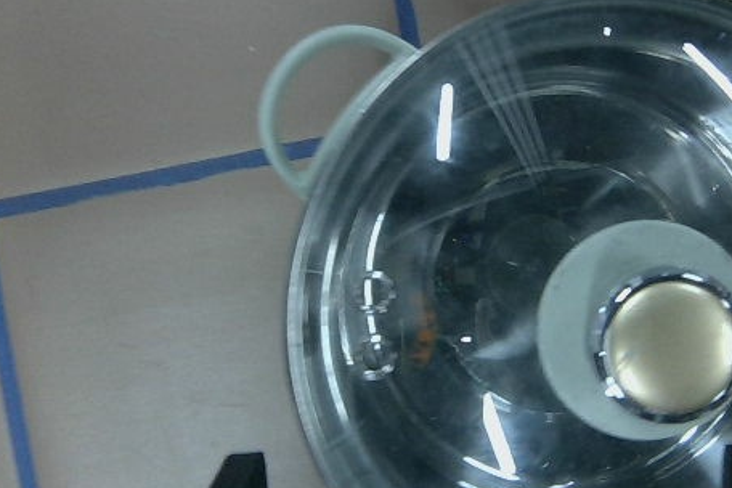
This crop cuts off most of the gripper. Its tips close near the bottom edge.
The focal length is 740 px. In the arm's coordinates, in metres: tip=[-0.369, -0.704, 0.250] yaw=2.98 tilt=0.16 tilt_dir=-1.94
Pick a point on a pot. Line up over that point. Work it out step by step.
Pot: at (622, 233)
Going straight down, the gripper lands at: (443, 323)
Offset right in the image: about 0.052 m
Offset up in the image: about 0.049 m
Image right, in the arm's axes = (cos(yaw), sin(yaw)) = (cos(2.98), sin(2.98)) = (-0.987, 0.161)
Image up, in the arm's axes = (-sin(yaw), cos(yaw)) = (-0.161, -0.987)
Move = offset right * image right + offset up * image up = 0.052 * (-0.987, 0.161) + 0.049 * (-0.161, -0.987) = (-0.059, -0.040) m
Goal = tip + move = (-0.369, -0.704) + (-0.059, -0.040) = (-0.428, -0.744) m
Distance to move = sqrt((-0.059)^2 + (-0.040)^2) = 0.071 m
Lined up to begin with (within 0.02 m)? 0.071 >= 0.02, so no
